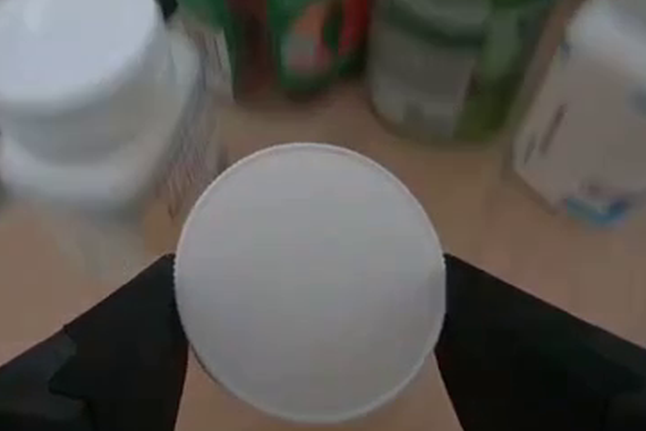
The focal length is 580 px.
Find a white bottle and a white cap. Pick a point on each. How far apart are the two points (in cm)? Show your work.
White bottle: pixel (86, 77), depth ≈ 10.7 cm
White cap: pixel (310, 254), depth ≈ 9.4 cm
Gap across the image ≈ 5.1 cm
Depth gap = 10.7 − 9.4 = 1.3 cm
Distance = √(gap across the image² + depth gap²) = √(5.1² + 1.3²) = 5.3 cm
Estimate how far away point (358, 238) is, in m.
0.094
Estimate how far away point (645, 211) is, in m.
0.166
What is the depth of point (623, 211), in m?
0.160
